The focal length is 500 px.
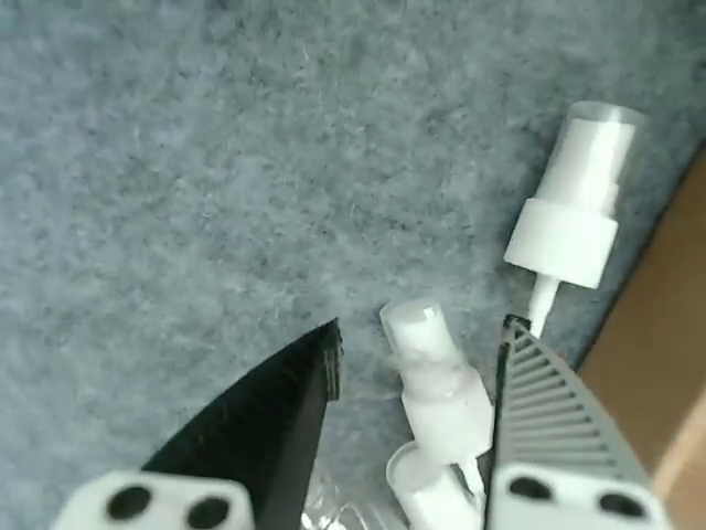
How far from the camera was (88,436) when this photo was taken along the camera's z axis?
0.488 ft

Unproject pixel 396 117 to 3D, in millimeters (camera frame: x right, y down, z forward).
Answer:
(11, -36, 124)

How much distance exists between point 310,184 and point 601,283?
0.271 ft

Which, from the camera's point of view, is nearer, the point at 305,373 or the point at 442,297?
the point at 305,373

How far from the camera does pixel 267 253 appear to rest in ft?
0.437

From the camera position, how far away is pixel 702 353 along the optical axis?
0.102 m

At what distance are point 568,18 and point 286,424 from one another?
0.367 ft

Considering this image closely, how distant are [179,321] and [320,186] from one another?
0.180ft

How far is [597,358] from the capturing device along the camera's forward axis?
13.5cm

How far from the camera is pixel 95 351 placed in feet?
0.463

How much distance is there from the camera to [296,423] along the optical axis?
10.1 cm

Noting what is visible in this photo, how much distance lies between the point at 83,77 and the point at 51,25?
0.013 metres

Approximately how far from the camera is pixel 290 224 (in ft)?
0.430

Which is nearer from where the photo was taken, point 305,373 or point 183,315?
point 305,373

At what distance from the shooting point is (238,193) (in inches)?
5.08

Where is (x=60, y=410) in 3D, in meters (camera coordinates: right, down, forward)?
(-0.085, 0.043, 0.146)

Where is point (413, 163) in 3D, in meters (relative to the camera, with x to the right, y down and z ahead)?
(0.016, -0.025, 0.127)

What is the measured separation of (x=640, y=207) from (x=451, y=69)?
0.061 metres

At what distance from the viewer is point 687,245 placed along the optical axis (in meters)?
0.118

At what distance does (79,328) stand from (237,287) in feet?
0.151
